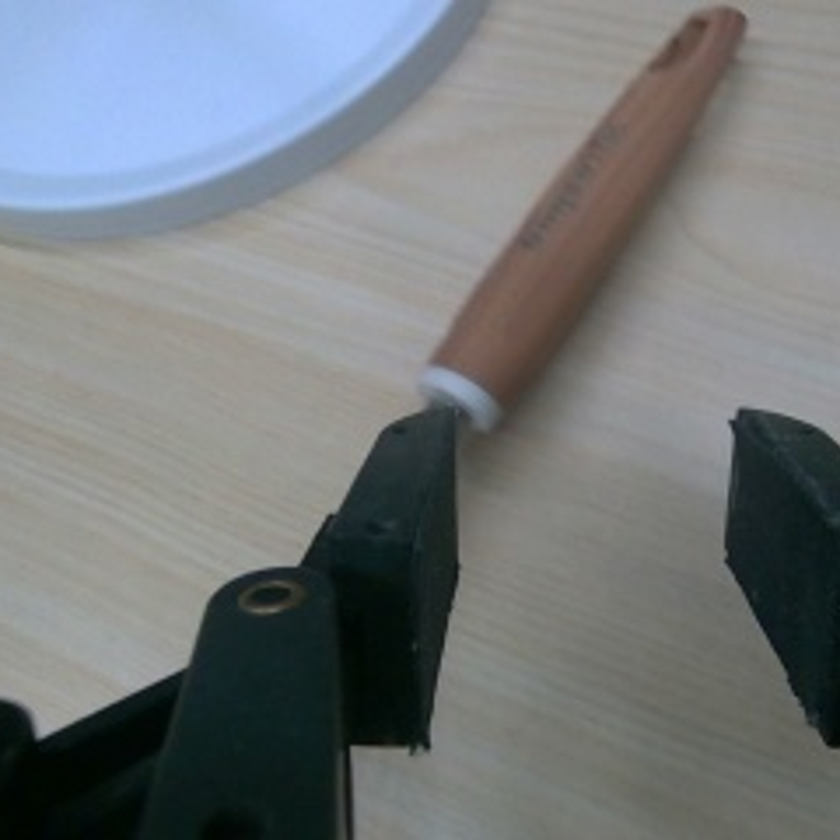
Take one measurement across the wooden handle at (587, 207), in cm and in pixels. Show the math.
Physical size ≈ 2.0 cm
Edges: (550, 182), (628, 235)
Apparent size = sqrt((628 - 550)^2 + (235 - 182)^2) = 94 px
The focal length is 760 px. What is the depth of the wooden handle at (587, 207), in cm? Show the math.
Distance = focal length * physical size / apparent size = 760 * 2.0 / 94 = 16.2 cm
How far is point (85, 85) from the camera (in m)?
0.21
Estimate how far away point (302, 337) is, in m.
0.18
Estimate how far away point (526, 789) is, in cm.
14.0
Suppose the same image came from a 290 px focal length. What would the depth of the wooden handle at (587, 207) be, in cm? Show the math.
Distance = focal length * physical size / apparent size = 290 * 2.0 / 94 = 6.2 cm
